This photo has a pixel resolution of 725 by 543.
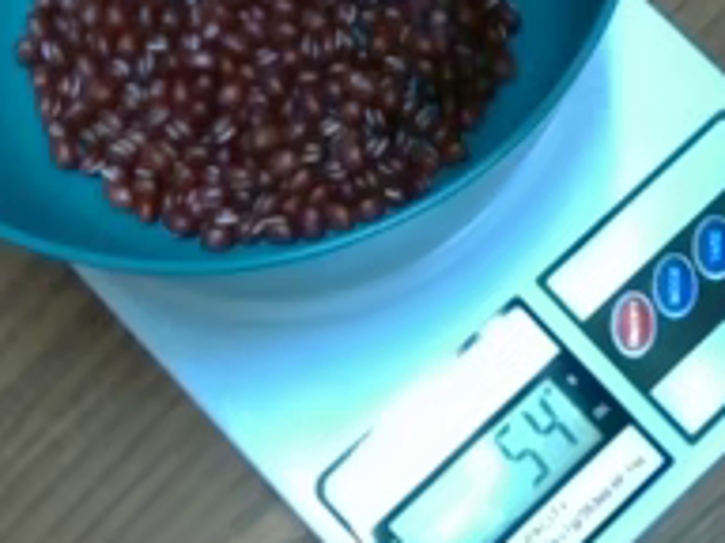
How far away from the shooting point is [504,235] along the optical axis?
303mm

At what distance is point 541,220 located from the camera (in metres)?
0.30

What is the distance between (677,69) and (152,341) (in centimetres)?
14.7

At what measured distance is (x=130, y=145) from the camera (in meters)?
0.30

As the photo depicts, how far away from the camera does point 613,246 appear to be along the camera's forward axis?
11.81 inches

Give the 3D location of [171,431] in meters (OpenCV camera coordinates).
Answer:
(-0.047, 0.041, 0.326)

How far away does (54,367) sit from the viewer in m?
0.34

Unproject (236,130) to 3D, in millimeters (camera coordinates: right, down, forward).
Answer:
(-27, -32, 295)

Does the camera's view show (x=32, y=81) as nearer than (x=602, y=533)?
No

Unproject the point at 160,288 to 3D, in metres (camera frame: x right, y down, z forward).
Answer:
(-0.047, 0.005, 0.314)

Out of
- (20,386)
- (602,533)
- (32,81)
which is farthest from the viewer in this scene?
(20,386)

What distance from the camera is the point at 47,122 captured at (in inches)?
11.95

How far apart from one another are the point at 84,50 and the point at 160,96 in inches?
0.87

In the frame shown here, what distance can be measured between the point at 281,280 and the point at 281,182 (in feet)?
0.08

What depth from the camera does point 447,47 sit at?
297 mm

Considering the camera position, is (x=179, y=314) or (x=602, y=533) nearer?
(x=602, y=533)

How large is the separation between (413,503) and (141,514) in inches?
2.88

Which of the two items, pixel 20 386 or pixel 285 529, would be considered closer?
pixel 285 529

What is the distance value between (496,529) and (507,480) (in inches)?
0.47

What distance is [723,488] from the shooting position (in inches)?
11.76

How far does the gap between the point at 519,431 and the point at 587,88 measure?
3.50 inches

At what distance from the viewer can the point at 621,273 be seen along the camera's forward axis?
0.979 feet

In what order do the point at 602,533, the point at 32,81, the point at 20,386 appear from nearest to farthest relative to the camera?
the point at 602,533 → the point at 32,81 → the point at 20,386
